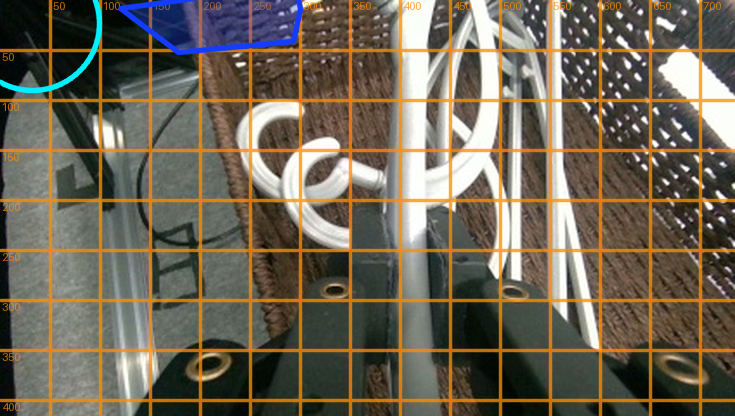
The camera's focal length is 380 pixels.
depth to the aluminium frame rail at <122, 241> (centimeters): 107.5
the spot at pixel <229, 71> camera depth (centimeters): 24.0
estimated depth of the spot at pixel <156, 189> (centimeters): 113.6
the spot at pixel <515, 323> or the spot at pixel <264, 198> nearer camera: spot at pixel <515, 323>
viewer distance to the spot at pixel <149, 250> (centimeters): 106.3
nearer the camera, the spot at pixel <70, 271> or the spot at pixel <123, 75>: spot at pixel <70, 271>
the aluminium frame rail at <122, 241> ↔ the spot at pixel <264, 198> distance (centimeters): 110.3
